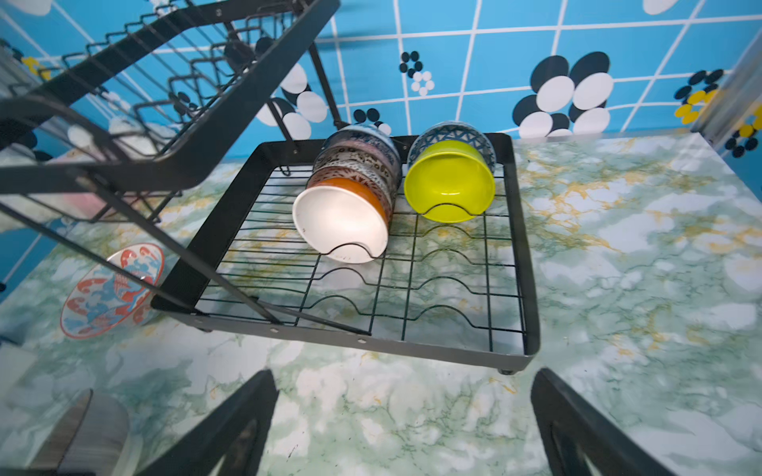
1. which way to nudge the arm for the white bowl @ 334,219, left or right
Left
2. For alignment with the round lime green bowl @ 448,181, would you move the gripper left or right?
Right
3. teleop check: sideways distance from claw to the dish rack @ 443,301?
Right by 5.5 cm
